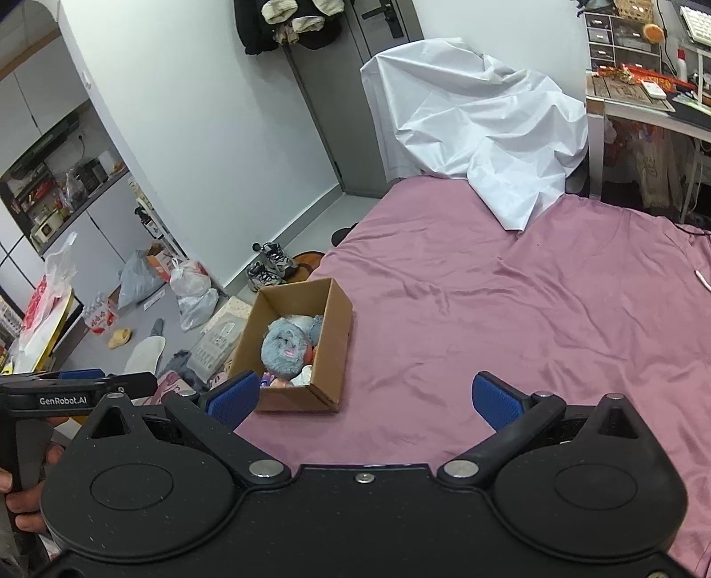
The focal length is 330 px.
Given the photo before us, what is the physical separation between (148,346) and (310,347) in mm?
1432

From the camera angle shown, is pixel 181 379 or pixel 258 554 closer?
pixel 258 554

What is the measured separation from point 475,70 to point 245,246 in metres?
1.259

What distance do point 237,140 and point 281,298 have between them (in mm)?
1120

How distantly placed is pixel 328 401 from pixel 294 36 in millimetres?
1347

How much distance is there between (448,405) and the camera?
1.321 feet

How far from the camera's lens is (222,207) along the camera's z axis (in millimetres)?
1387

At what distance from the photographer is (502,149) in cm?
72.6

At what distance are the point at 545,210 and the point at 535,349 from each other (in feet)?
1.065

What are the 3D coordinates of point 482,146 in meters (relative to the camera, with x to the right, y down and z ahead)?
(0.297, -0.369, 0.737)

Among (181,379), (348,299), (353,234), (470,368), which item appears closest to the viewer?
(470,368)

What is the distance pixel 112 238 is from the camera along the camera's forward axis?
1855 mm

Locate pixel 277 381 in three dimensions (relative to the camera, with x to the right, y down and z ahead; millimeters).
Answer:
(-137, 139, 502)

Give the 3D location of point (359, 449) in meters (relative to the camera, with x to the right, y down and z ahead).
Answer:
(-0.007, 0.207, 0.407)

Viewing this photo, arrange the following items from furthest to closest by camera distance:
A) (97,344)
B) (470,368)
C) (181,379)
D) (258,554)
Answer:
1. (97,344)
2. (181,379)
3. (470,368)
4. (258,554)

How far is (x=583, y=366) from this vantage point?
346 millimetres

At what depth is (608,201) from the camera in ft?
2.558

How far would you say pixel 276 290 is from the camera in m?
0.559

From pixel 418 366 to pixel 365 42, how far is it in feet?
4.174

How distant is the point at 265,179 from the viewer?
1.501m

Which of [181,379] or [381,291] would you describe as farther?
[181,379]

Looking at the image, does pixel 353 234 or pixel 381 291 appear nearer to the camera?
pixel 381 291

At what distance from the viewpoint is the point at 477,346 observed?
44.6cm
